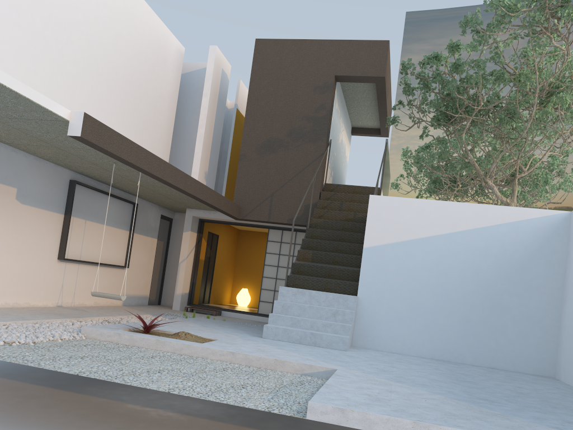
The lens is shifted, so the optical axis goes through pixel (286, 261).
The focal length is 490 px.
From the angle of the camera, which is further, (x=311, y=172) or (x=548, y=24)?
(x=311, y=172)

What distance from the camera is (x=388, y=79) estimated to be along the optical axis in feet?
34.7

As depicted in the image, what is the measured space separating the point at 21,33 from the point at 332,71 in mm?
5537

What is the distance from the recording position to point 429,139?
2121cm

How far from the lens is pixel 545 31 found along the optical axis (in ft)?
21.4

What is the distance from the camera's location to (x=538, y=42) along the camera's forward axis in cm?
687

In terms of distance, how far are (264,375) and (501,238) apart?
4156mm

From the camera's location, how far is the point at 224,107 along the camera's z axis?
1160 centimetres

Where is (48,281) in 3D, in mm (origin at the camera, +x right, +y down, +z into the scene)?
(-3691, 305, 7676)

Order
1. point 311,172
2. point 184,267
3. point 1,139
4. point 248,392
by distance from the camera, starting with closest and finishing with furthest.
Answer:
point 248,392
point 1,139
point 311,172
point 184,267

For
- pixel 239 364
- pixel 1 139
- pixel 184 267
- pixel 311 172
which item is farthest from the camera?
pixel 184 267

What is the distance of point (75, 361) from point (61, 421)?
0.81 meters

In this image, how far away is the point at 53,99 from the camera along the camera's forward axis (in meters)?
7.33

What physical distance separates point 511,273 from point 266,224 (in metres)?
5.15

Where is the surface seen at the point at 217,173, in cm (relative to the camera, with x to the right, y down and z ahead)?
(-193, -245, 1377)

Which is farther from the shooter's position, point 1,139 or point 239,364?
point 1,139

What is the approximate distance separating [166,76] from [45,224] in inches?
182

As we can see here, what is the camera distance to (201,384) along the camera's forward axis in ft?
12.7

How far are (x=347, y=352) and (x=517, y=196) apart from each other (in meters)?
10.4

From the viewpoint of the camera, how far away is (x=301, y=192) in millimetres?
9754

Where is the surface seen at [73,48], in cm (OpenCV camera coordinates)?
(-328, -328, 760)

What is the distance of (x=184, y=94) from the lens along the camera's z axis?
38.5ft

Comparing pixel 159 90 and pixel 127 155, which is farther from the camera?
pixel 159 90
